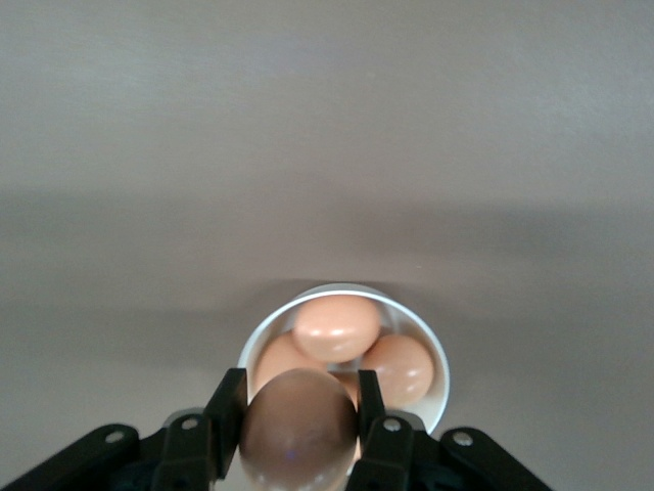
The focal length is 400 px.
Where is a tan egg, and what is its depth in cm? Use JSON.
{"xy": [401, 360], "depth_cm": 22.1}
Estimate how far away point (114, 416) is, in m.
0.29
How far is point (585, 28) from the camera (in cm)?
21.6
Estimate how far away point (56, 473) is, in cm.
9.5
